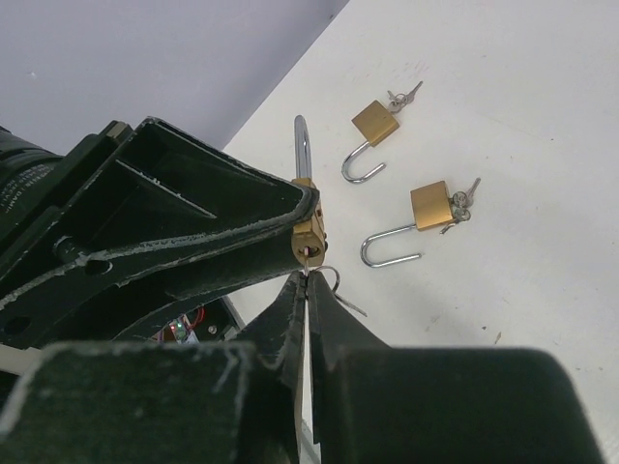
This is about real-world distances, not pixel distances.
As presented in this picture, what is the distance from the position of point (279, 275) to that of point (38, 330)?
9.3cm

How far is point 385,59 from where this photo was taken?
63.2 cm

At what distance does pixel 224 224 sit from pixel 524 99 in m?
0.480

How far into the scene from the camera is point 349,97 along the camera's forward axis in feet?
2.110

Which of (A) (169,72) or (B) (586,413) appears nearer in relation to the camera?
(B) (586,413)

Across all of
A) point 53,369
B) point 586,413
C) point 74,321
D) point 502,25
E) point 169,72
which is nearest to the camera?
point 53,369

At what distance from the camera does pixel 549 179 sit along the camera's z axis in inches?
16.56

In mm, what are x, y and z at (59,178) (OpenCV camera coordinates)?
(-101, -23, 150)

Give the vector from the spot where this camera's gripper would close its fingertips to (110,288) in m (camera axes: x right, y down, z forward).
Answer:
(-0.091, 0.007, 0.024)

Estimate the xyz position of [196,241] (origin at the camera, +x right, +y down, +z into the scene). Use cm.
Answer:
(-4.2, 0.2, 13.8)

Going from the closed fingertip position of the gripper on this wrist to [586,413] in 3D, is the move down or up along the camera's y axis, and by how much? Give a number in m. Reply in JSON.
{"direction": "down", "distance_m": 0.141}

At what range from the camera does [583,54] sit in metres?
0.455

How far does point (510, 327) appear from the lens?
15.21 inches

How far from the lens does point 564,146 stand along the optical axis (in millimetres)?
426

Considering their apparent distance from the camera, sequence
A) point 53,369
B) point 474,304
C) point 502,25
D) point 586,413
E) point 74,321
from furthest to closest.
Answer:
point 502,25 > point 474,304 > point 586,413 > point 74,321 > point 53,369

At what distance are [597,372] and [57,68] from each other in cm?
84.0

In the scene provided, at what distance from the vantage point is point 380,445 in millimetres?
29

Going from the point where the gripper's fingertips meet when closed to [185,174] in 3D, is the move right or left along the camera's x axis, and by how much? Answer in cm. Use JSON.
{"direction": "left", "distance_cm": 5.2}

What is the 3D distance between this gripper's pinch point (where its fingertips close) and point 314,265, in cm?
0.9

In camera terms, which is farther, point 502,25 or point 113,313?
point 502,25

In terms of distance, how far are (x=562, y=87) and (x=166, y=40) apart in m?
0.641

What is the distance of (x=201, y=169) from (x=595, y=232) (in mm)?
402

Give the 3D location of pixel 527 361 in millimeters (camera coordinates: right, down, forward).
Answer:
(20, 11, 34)

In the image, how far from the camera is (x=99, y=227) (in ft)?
0.498

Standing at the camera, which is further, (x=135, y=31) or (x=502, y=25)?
(x=135, y=31)

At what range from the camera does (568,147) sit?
1.390 ft

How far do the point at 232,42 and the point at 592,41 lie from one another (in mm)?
600
